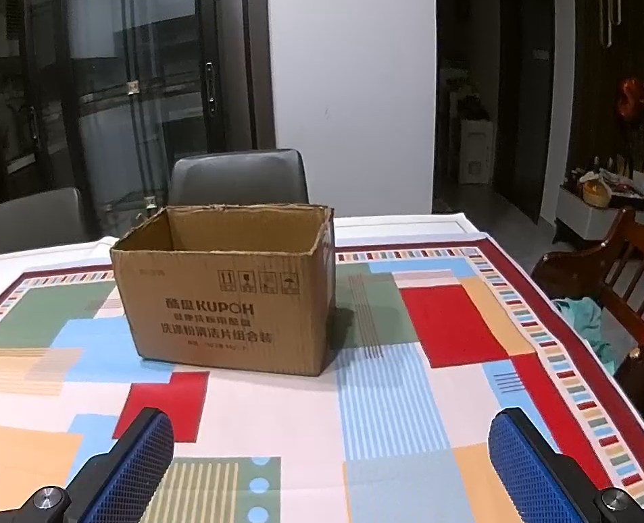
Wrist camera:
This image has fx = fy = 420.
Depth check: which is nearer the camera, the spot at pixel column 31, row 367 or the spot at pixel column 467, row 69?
the spot at pixel column 31, row 367

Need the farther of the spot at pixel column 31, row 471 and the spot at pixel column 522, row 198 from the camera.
the spot at pixel column 522, row 198

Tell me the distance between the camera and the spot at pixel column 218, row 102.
1.5 m

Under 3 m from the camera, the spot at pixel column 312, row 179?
yes

